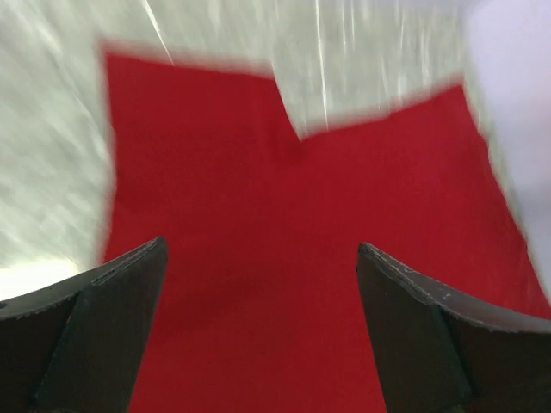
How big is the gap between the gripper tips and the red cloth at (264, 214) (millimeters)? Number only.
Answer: 211
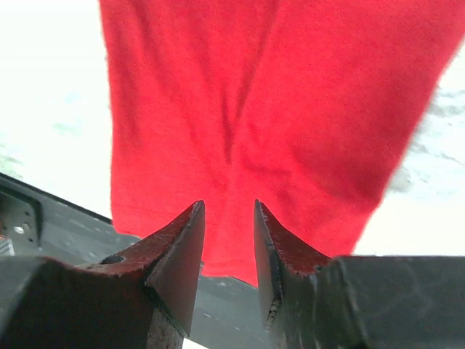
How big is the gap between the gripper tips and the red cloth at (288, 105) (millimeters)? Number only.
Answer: 87
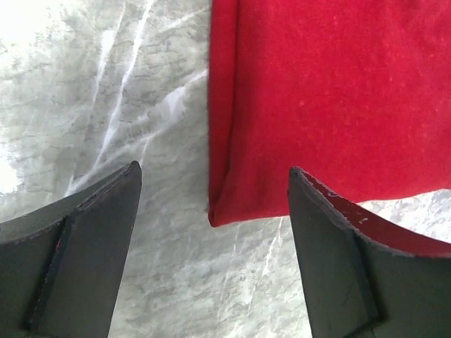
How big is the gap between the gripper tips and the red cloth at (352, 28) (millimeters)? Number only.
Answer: 126
